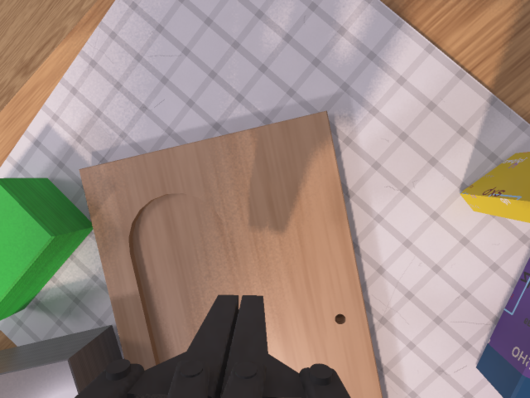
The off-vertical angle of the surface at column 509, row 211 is 0°.
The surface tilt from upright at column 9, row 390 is 90°.
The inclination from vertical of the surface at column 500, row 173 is 0°.
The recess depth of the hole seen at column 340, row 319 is 6 mm.
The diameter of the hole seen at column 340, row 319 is 5 mm.
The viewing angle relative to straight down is 9°.
